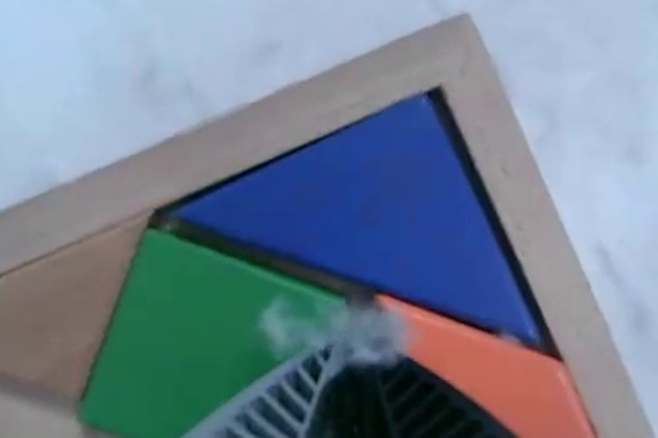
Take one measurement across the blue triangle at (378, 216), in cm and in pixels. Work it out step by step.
Actual size ≈ 3.0 cm
Edges: (356, 281), (421, 97)
Size in the image = sqrt((421 - 356)^2 + (281 - 97)^2) = 195 px
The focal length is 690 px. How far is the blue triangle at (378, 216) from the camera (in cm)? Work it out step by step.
Depth = focal length * actual size / size in the image = 690 * 3.0 / 195 = 10.6 cm
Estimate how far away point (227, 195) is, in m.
0.106
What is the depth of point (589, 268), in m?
0.115
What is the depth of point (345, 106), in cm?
10.6
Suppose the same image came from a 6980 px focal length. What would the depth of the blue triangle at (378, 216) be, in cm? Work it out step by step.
Depth = focal length * actual size / size in the image = 6980 * 3.0 / 195 = 107.4 cm
